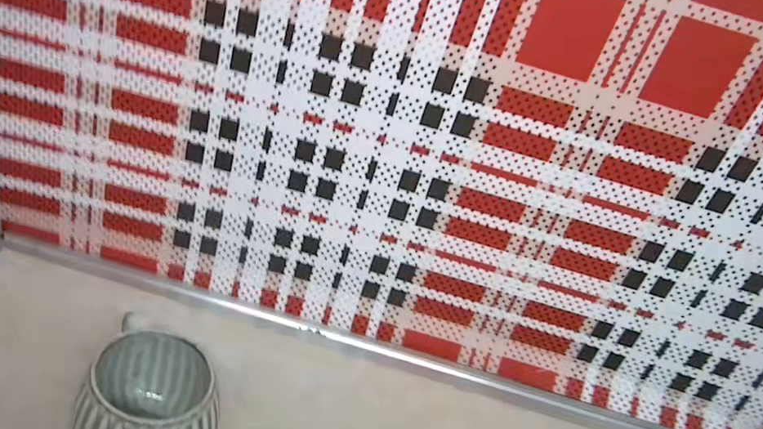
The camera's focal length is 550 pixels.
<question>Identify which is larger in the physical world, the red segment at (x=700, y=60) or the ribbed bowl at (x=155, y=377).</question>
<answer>ribbed bowl</answer>
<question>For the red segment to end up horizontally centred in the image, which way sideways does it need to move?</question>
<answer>left</answer>
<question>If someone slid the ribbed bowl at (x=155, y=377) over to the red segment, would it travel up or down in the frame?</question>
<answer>up</answer>
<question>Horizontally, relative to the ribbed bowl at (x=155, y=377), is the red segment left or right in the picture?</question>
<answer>right</answer>
